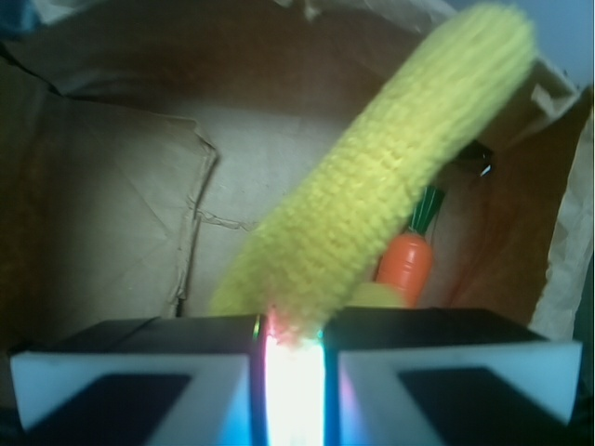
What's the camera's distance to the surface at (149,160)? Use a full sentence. The distance between the lens and the surface at (149,160) is 18.7 cm.
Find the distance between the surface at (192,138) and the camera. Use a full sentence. The distance from the camera to the surface at (192,138) comes out to 18.9 cm.
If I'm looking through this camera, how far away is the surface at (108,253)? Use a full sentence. Relative to the camera, the surface at (108,253) sits at a depth of 18.3 cm.
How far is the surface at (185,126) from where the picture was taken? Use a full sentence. In this image, the depth of the surface at (185,126) is roughly 18.9 cm.
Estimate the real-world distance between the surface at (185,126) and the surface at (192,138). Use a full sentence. From the surface at (185,126) to the surface at (192,138) it is 0.9 cm.
